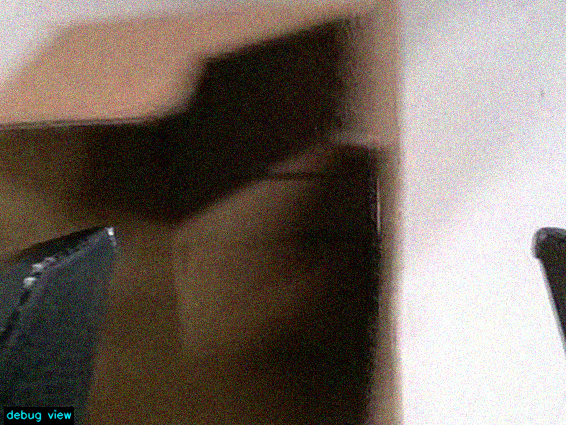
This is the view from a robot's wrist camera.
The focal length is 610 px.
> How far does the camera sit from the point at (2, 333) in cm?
6.4 cm
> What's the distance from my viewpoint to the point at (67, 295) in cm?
7.8 cm
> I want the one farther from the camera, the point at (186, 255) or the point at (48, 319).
the point at (186, 255)
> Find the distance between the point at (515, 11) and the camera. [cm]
18.2 cm
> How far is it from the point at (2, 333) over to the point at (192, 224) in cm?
12.2 cm
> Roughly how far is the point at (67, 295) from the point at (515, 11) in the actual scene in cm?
16.0 cm
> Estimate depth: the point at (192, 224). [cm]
18.5 cm
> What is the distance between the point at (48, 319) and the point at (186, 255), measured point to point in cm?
11.6 cm
